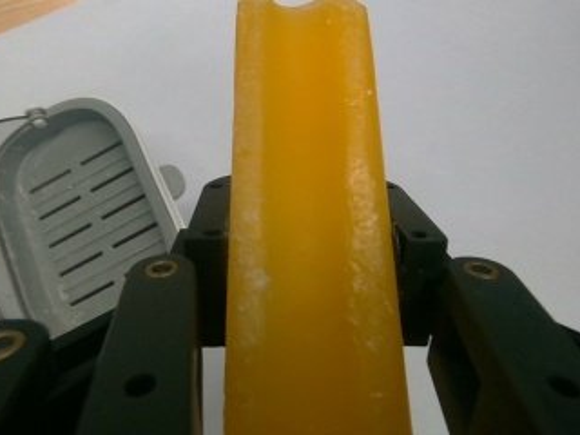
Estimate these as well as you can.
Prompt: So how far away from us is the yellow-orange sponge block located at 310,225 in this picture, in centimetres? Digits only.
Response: 7.8

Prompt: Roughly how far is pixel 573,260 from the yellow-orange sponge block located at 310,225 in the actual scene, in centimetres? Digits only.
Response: 26.5

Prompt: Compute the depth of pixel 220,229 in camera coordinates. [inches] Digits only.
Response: 3.4

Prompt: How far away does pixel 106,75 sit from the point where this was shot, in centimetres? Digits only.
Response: 25.7

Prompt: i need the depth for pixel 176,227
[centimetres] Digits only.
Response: 18.3

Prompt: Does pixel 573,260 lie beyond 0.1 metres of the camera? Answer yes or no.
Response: yes

